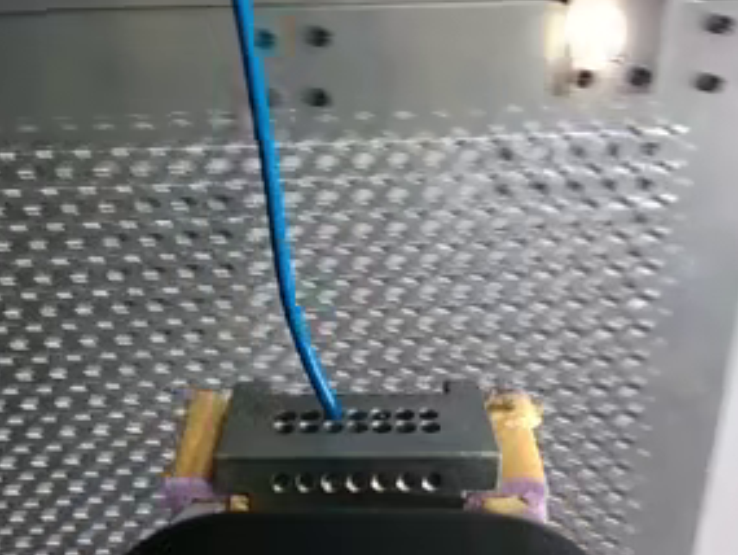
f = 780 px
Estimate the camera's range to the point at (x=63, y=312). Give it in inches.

17.7

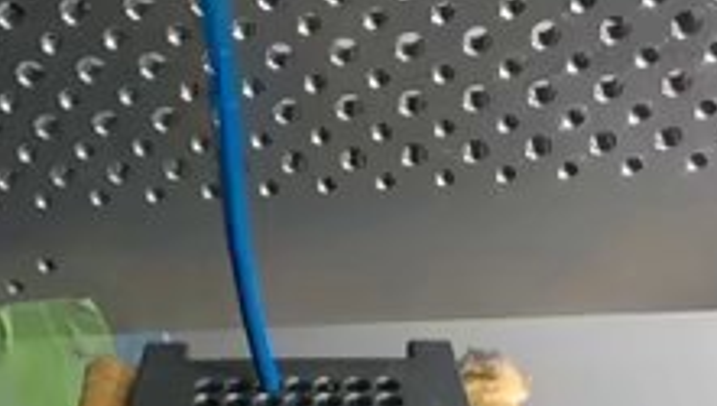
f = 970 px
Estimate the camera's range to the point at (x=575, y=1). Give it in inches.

11.7

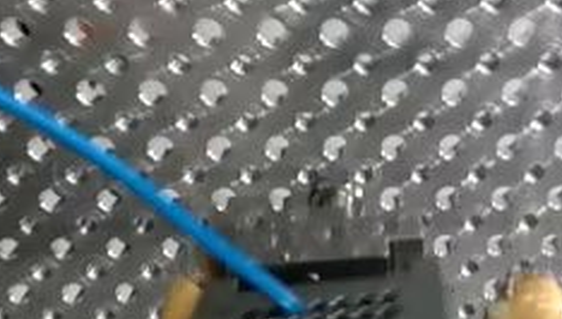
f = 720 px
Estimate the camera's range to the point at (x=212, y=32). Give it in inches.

9.7

